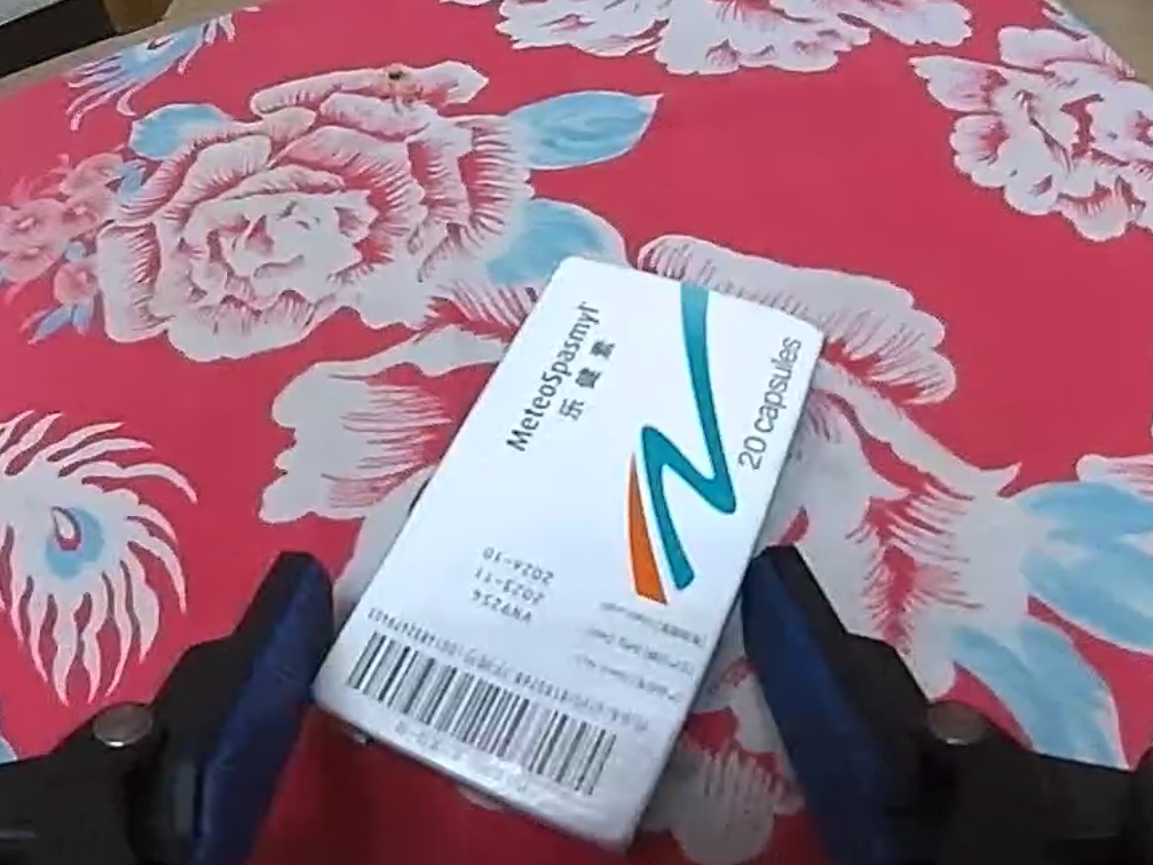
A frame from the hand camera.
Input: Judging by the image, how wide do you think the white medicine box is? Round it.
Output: 2 inches
